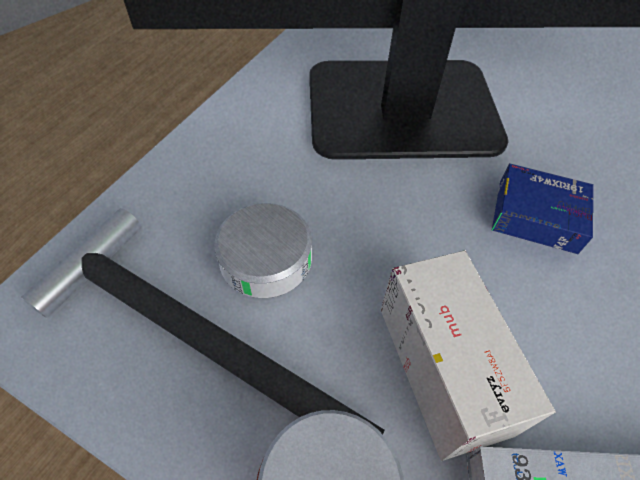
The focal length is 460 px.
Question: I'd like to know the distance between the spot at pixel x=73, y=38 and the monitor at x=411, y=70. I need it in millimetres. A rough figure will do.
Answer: 2351

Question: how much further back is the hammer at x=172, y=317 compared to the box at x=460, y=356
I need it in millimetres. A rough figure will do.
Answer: 63

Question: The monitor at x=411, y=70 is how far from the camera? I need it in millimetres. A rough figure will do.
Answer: 476

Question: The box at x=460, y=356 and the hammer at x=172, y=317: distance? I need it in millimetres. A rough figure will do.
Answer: 220

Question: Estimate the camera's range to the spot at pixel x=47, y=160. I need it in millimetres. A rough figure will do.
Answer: 1788

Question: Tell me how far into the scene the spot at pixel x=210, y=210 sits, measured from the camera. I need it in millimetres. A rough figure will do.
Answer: 461

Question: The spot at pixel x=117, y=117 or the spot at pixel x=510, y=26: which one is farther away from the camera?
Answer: spot at pixel x=117, y=117

